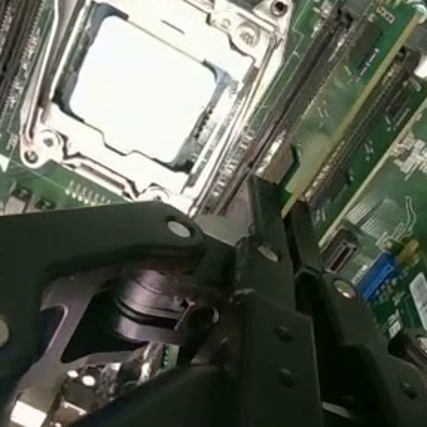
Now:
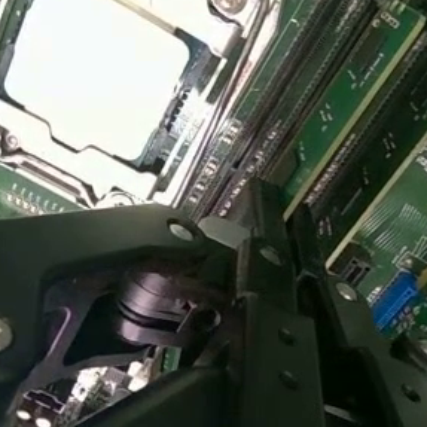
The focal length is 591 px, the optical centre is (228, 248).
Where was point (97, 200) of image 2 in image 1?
[138, 193]
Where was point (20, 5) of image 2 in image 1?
[83, 41]
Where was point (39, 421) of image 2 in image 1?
[85, 379]
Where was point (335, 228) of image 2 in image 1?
[327, 215]
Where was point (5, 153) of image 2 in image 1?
[66, 157]
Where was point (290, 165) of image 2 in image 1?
[287, 166]
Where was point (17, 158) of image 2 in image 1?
[75, 160]
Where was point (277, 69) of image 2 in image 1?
[283, 90]
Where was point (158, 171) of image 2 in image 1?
[188, 171]
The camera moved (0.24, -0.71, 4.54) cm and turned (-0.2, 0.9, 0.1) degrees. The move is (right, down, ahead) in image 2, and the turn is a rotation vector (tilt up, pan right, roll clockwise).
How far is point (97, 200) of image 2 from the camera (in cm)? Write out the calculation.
In image 1: (138, 193)
Lens distortion: small
Corrected for the turn = (138, 193) rotated by (0.2, -0.9, -0.1) degrees = (128, 191)
Shift in x = 128 - 97 = 31 px
Pixels from centre = 128 - 228 = -100 px
Depth = (focal length * move right - pixels from centre * move ahead) / shift = (591 * 0.24 - (-100) * 4.54) / 31 = (141.84 - (-454)) / 31 = 595.84 / 31 = 19.2 cm
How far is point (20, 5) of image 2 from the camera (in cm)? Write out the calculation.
In image 1: (83, 41)
Lens distortion: small
Corrected for the turn = (83, 41) rotated by (0.2, -0.9, -0.1) degrees = (73, 38)
Shift in x = 73 - 20 = 53 px
Pixels from centre = 73 - 228 = -155 px
Depth = (focal length * move right - pixels from centre * move ahead) / shift = (591 * 0.24 - (-155) * 4.54) / 53 = (141.84 - (-703.7)) / 53 = 845.54 / 53 = 16.0 cm
